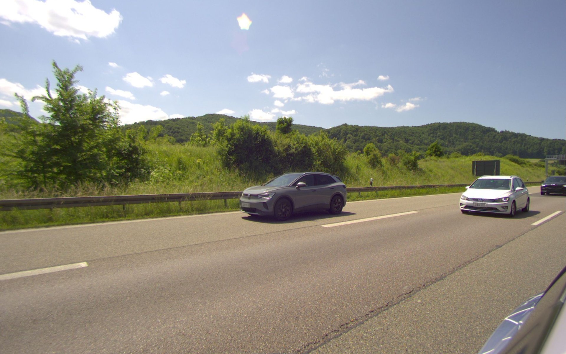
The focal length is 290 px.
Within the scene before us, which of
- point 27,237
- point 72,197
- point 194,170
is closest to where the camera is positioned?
point 27,237

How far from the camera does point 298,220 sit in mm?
9515

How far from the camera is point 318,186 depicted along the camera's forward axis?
35.3 feet

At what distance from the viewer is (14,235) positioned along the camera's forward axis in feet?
23.4

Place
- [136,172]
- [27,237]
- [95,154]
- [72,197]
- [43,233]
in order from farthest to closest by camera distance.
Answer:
[136,172], [95,154], [72,197], [43,233], [27,237]

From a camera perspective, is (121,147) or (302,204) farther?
(121,147)

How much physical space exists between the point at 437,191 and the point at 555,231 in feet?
61.6

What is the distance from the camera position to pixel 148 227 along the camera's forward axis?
8.29 m

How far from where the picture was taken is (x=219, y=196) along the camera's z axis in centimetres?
1241

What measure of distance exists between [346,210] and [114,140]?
1331cm

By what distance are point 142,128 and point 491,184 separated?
29364 mm

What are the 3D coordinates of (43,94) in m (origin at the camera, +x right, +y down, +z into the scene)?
(-10.90, -3.53, 13.53)

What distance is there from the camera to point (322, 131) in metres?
25.1

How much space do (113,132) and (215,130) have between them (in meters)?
7.13

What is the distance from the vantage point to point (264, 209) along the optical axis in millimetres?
9712

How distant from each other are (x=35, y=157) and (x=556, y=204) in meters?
25.2

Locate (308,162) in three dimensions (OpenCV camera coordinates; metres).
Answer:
(2.30, -0.81, 23.28)

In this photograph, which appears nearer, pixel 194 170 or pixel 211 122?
pixel 194 170

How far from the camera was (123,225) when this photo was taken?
8598 millimetres

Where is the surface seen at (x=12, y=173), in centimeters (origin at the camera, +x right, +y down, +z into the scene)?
(-1134, 0, 1245)

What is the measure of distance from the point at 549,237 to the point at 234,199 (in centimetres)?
1047

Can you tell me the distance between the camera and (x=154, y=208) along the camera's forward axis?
10.6m

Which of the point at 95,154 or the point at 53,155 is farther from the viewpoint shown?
the point at 95,154
